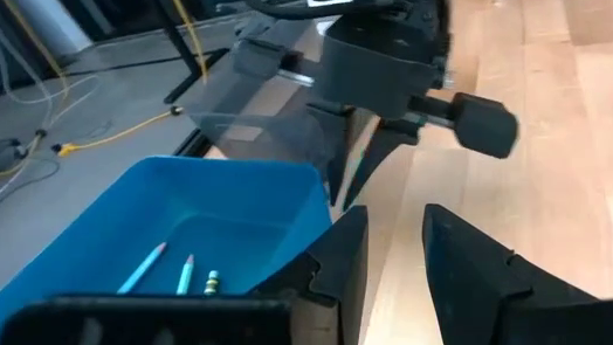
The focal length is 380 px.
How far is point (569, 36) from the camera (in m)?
0.408
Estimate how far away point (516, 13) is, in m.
0.480
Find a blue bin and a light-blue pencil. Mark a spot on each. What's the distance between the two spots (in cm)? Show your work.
Blue bin: pixel (236, 212), depth ~ 32.1 cm
Light-blue pencil: pixel (140, 274), depth ~ 30.5 cm
Offset across the image ~ 8.8 cm
Depth offset = 32.1 - 30.5 = 1.6 cm
Total distance = sqrt(offset across the image**2 + depth offset**2) = sqrt(8.8**2 + 1.6**2) = 8.9 cm
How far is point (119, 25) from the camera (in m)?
3.791
